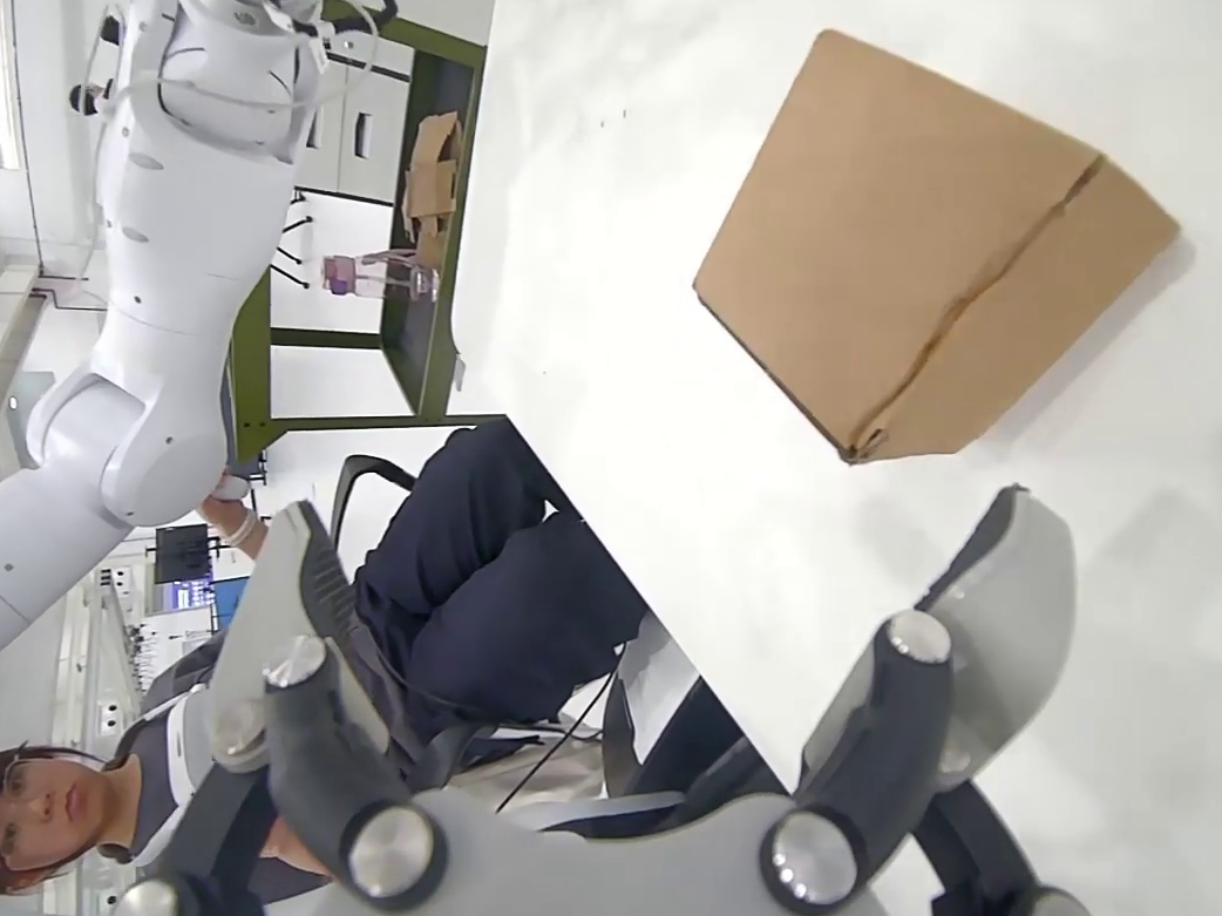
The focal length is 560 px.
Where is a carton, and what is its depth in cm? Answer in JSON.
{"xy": [925, 271], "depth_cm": 12.6}
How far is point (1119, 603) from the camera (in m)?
0.160
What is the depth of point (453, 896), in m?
0.053
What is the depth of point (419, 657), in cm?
77.6
